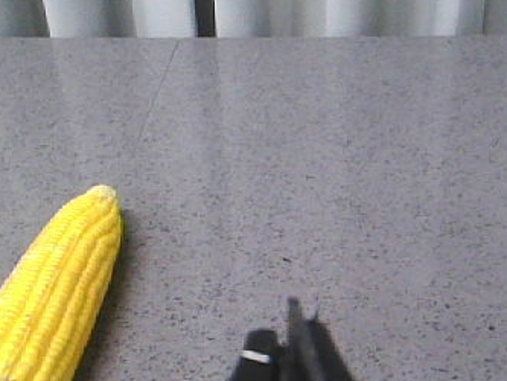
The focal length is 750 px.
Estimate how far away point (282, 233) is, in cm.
48.5
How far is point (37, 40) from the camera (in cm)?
76.9
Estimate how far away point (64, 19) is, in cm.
77.4
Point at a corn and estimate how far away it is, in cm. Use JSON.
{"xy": [23, 352], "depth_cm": 34.1}
